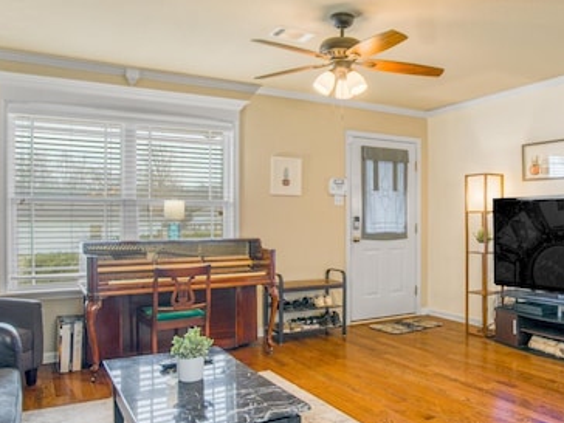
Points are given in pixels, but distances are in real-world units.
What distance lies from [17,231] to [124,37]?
176cm

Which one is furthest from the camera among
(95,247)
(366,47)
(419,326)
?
(419,326)

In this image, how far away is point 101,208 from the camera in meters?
4.63

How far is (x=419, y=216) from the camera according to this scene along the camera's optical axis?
242 inches

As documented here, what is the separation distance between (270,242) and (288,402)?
320 centimetres

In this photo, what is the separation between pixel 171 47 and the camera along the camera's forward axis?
4.09m

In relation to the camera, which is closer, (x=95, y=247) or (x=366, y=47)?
(x=366, y=47)

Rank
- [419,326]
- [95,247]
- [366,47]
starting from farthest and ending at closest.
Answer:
[419,326] > [95,247] > [366,47]

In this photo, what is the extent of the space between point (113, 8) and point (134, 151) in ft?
5.05

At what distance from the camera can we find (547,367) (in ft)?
12.8

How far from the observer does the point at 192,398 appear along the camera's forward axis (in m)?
2.18

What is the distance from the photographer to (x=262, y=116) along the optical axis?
17.2 feet

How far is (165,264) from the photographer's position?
4.28 m

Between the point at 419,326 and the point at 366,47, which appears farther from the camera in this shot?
the point at 419,326

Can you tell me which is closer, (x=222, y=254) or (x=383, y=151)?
(x=222, y=254)

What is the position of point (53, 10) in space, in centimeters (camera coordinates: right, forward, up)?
(-140, 345, 124)

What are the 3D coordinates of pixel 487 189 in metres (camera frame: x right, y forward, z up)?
(2.11, 5.21, 0.22)

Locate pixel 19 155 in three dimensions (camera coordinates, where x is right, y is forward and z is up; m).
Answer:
(-2.05, 4.39, 0.43)

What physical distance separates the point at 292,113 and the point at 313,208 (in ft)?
3.25

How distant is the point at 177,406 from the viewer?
6.90 ft

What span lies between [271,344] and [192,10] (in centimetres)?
282

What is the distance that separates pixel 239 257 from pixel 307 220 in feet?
3.40

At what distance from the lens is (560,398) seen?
10.6ft
